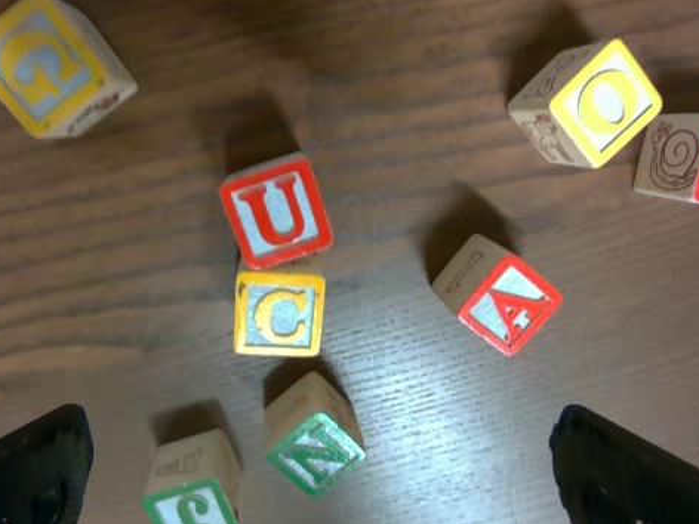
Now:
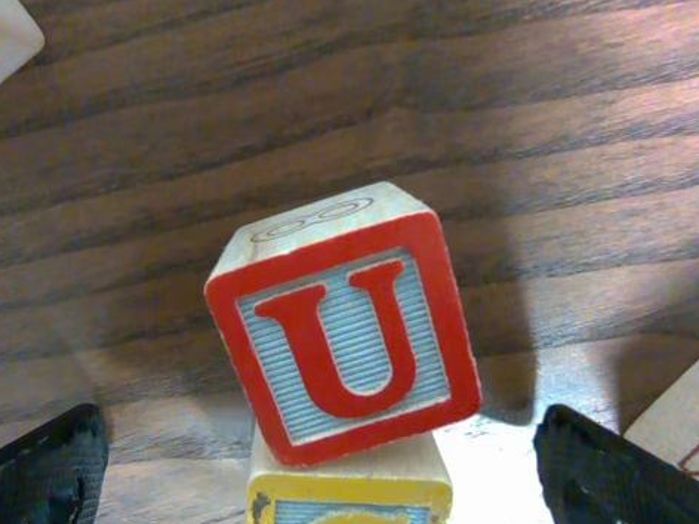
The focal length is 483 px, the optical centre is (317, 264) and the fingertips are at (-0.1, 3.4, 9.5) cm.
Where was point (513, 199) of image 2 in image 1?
[363, 161]
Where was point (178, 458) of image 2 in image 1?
[198, 301]
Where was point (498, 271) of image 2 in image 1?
[358, 199]
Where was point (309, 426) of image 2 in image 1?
[261, 248]
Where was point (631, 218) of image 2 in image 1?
[422, 171]
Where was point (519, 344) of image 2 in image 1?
[373, 238]
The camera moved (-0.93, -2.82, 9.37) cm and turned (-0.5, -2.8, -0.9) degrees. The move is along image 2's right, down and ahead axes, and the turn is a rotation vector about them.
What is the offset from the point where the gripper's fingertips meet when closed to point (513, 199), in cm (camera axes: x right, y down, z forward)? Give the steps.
Same point in image 1: (363, 161)
Lens distortion: small
Without the rotation = (363, 161) rotated by (0.5, 2.8, 0.9) degrees = (389, 157)
Disparity in x = 389 - 513 = -124 px
Pixels from centre = 389 - 317 = 72 px
Depth = (focal length × move right - pixels from centre × move ahead) / disparity = (483 × (-0.93) - 72 × 9.37) / (-124) = (-449.19 - 674.64) / (-124) = -1123.83 / (-124) = 9.1 cm
Right of the camera = (x - centre x) × depth / focal length = (513 - 317) × 9.1 / 483 = 3.7 cm
Down from the camera = (y - centre y) × depth / focal length = (199 - 264) × 9.1 / 483 = -1.2 cm
From the fingertips = (right, down, depth) - fingertips = (3.7, -1.2, 9.1) - (-0.1, 3.4, 9.5) = (3.8, -4.6, -0.4) cm
Between the fingers? no
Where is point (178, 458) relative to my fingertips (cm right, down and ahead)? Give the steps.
Same point in image 1: (198, 301)
Lens distortion: small
Without the rotation = (198, 301) rotated by (0.5, 2.8, 0.9) degrees = (222, 295)
Disparity in y = 295 - 458 = -163 px
Pixels from centre = 295 - 264 = 31 px
Depth = (focal length × move down - pixels from centre × move ahead) / disparity = (483 × (-2.82) - 31 × 9.37) / (-163) = (-1362.06 - 290.47) / (-163) = -1652.53 / (-163) = 10.1 cm
Right of the camera = (x - centre x) × depth / focal length = (178 - 317) × 10.1 / 483 = -2.9 cm
Down from the camera = (y - centre y) × depth / focal length = (458 - 264) × 10.1 / 483 = 4.1 cm
From the fingertips = (right, down, depth) - fingertips = (-2.9, 4.1, 10.1) - (-0.1, 3.4, 9.5) = (-2.8, 0.7, 0.6) cm
Between the fingers? maybe
